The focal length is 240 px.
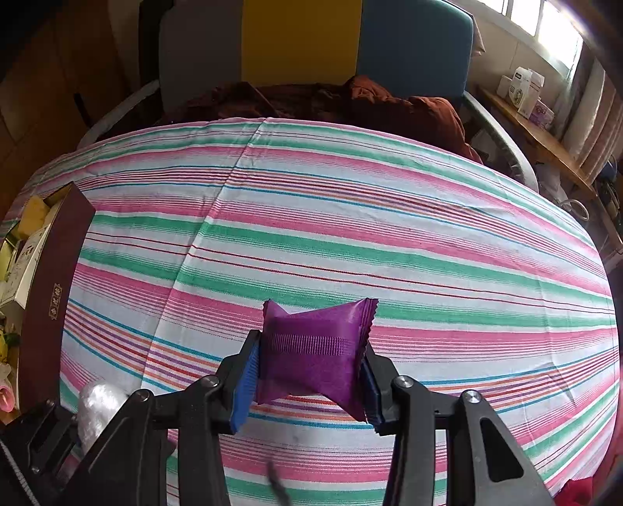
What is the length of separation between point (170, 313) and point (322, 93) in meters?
0.604

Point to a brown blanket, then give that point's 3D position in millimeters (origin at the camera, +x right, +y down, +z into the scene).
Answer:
(351, 101), at (98, -367, 416)

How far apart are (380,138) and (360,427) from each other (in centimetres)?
31.4

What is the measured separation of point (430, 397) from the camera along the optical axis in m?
0.067

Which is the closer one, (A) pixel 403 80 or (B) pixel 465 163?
(B) pixel 465 163

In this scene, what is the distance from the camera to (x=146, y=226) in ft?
0.619

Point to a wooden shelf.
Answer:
[545, 144]

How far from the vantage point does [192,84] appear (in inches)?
24.06

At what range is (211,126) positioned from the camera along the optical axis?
0.276m

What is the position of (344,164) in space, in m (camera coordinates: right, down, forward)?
(0.041, -0.115, 0.236)

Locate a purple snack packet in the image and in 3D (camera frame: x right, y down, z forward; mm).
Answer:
(315,354), at (4, 35, 95)

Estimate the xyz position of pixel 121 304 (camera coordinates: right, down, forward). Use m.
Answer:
(-0.150, 0.027, 0.151)

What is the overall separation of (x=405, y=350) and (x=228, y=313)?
0.125 metres

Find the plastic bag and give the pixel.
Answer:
(95,405)

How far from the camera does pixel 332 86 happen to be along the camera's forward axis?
53.2 centimetres

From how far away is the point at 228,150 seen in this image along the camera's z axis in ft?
0.796

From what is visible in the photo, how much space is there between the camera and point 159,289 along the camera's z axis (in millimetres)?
160

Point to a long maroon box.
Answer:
[51,296]

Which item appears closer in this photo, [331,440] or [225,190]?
[331,440]

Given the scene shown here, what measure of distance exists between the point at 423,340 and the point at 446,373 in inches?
1.24

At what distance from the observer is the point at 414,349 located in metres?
0.150

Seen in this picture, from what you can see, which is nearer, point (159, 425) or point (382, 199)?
point (159, 425)
